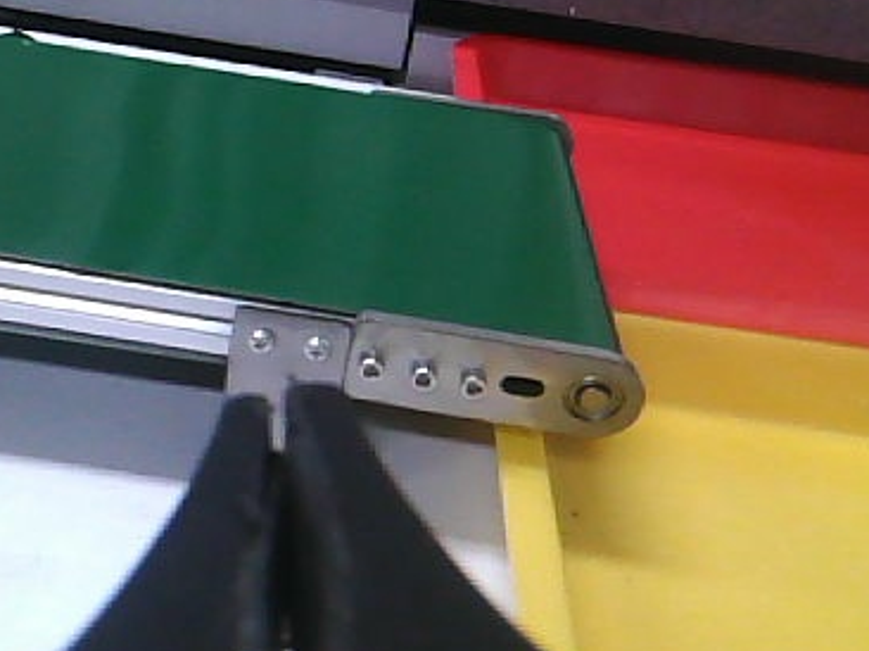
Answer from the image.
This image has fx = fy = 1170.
What lateral offset separates the green conveyor belt from the gripper's fingertips? Use cm.
left: 2.5 centimetres
Distance the end effector must still advance to draw level with the green conveyor belt? Use cm.
around 25.6 centimetres
how far left-right is the yellow tray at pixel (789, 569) relative to the hand
Use cm.
right: 14.9 centimetres
gripper pushed 12 centimetres where it points... still short of the yellow tray? Yes or no?
yes
Report the yellow tray's offset above or below the gripper's aim line in the gripper's own frame. Use cm.
down: 16.4 centimetres
